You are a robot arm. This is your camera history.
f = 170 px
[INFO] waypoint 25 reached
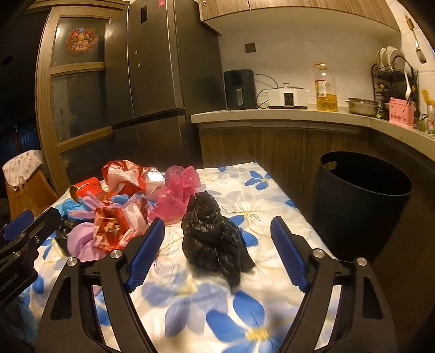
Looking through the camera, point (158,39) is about 658 millimetres away.
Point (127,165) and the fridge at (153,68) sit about 742 millimetres from each other.
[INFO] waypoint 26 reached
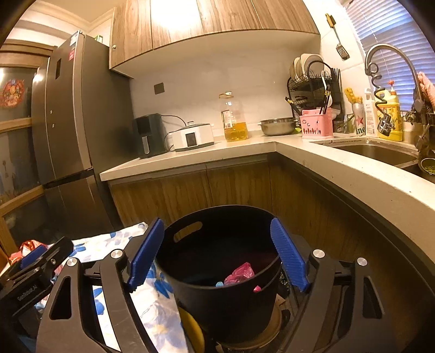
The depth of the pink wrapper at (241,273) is 373 millimetres.
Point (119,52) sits 798 millimetres from the camera.
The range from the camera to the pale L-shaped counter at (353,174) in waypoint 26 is 207 millimetres.
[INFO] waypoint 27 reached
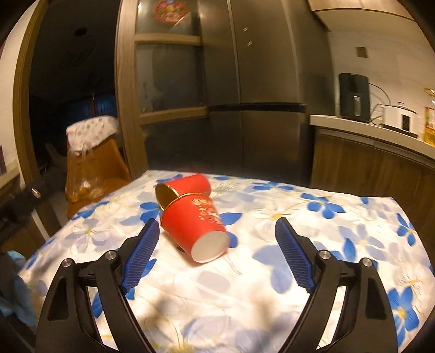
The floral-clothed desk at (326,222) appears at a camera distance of 229 millimetres.
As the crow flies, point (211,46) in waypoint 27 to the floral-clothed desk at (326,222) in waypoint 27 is 1172 millimetres.
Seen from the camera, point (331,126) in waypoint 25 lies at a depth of 643 millimetres.
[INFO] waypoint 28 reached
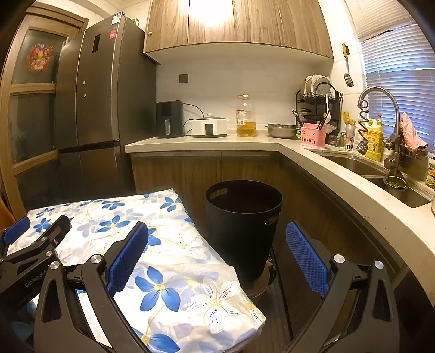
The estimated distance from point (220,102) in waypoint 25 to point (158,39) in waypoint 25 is 709 millimetres.
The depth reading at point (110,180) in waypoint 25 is 299 millimetres.
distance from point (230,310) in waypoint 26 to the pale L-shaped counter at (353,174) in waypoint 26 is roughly 281 millimetres
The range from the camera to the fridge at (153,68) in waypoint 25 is 755 millimetres.
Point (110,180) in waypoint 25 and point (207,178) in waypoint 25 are 256 millimetres apart.
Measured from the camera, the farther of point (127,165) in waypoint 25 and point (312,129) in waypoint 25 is point (312,129) in waypoint 25.
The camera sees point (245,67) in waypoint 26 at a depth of 1113 millimetres.
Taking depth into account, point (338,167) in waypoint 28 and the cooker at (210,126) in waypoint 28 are 912 millimetres apart.
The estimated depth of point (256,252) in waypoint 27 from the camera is 197 millimetres.
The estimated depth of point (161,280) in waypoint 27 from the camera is 160 millimetres.
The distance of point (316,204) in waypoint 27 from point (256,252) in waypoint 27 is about 170 millimetres.
